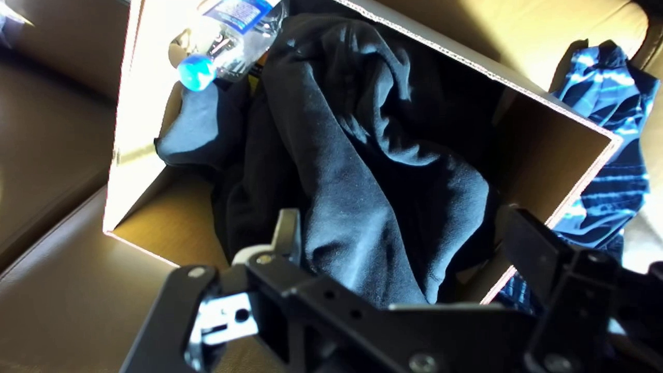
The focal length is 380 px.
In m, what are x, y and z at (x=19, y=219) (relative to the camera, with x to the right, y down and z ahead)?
(-0.351, 0.036, 0.425)

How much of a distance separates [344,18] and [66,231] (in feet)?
1.277

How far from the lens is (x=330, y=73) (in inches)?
15.90

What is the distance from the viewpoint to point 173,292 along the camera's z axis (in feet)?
0.326

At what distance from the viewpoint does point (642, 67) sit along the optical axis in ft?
1.780

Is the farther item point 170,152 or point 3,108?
point 3,108

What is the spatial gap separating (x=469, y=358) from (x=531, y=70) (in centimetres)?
55.9

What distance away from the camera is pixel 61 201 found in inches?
18.07

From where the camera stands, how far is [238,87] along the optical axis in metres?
0.431

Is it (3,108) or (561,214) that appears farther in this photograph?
(3,108)

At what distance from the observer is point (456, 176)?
0.344 metres

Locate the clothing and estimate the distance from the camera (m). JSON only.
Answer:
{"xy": [352, 192], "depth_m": 0.365}

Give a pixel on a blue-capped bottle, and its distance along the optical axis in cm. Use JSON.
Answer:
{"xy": [196, 72], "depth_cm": 36.4}

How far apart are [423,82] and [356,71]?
0.069m

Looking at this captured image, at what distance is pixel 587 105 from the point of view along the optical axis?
0.536m

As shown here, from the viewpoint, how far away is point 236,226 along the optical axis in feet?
1.400

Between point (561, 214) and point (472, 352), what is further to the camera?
point (561, 214)

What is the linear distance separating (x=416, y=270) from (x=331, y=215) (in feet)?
0.346

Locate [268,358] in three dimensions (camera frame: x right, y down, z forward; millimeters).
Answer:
(-70, 184, 411)
